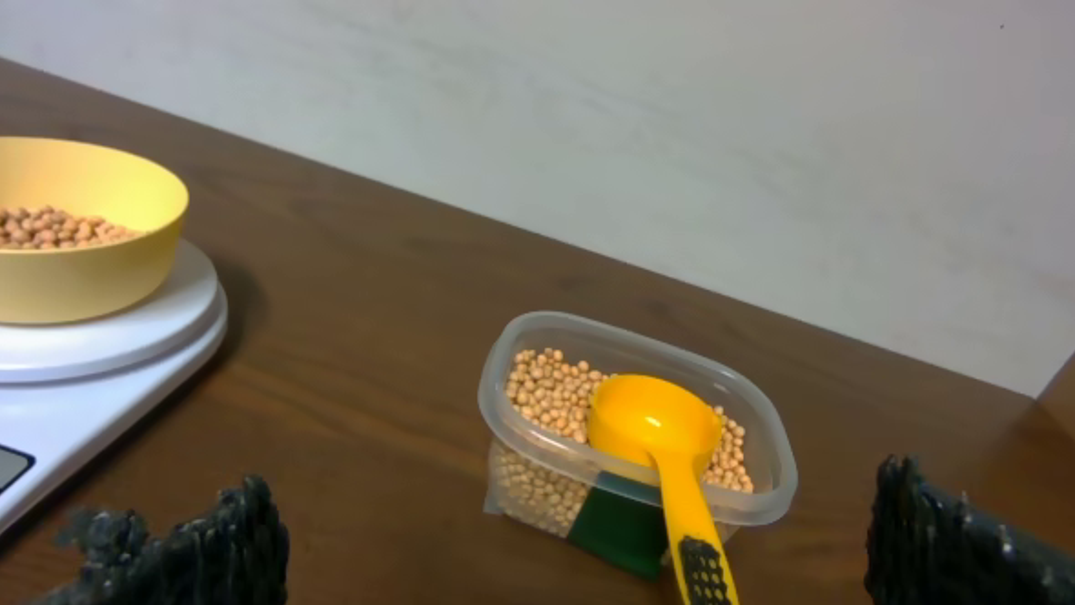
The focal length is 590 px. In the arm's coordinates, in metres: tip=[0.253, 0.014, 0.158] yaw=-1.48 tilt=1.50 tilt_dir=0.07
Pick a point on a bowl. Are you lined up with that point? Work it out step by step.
Bowl: pixel (64, 285)
Going straight down, the gripper lands: below the picture
Offset right in the picture ≈ -0.195 m
Offset up in the picture ≈ 0.156 m
Picture right, in the arm's axes = (cos(yaw), sin(yaw)) = (cos(-1.48), sin(-1.48)) = (0.091, -0.996)
Picture up, in the arm's axes = (-sin(yaw), cos(yaw)) = (0.996, 0.091)
Move = offset right × picture right + offset up × picture up = -0.195 × (0.091, -0.996) + 0.156 × (0.996, 0.091) = (0.138, 0.208) m
Target = tip + move = (0.253, 0.014) + (0.138, 0.208) = (0.391, 0.222) m
Distance to move = √(0.138² + 0.208²) = 0.250 m
Lined up (within 0.02 m)? 0.250 ≥ 0.02, so no
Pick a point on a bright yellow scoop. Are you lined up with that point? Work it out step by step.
Bright yellow scoop: pixel (671, 420)
Going straight down, the gripper lands: below the picture
Offset right in the picture ≈ 0.085 m
Offset up in the picture ≈ 0.176 m
Picture right, in the arm's axes = (cos(yaw), sin(yaw)) = (cos(-1.48), sin(-1.48)) = (0.091, -0.996)
Picture up, in the arm's axes = (-sin(yaw), cos(yaw)) = (0.996, 0.091)
Move = offset right × picture right + offset up × picture up = 0.085 × (0.091, -0.996) + 0.176 × (0.996, 0.091) = (0.183, -0.069) m
Target = tip + move = (0.253, 0.014) + (0.183, -0.069) = (0.436, -0.055) m
Distance to move = √(0.183² + (-0.069)²) = 0.196 m
Lined up (within 0.02 m)? 0.196 ≥ 0.02, so no
